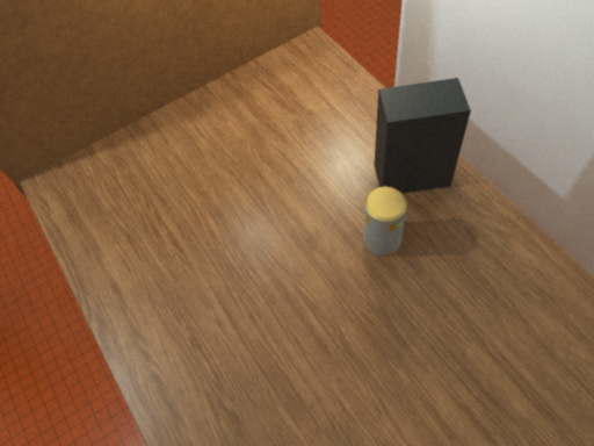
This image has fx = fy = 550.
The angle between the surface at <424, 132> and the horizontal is 90°.
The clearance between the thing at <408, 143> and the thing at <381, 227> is 60 mm.
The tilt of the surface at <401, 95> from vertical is 90°.
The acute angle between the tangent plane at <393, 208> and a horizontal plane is 1°.
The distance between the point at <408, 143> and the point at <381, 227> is 147 mm.
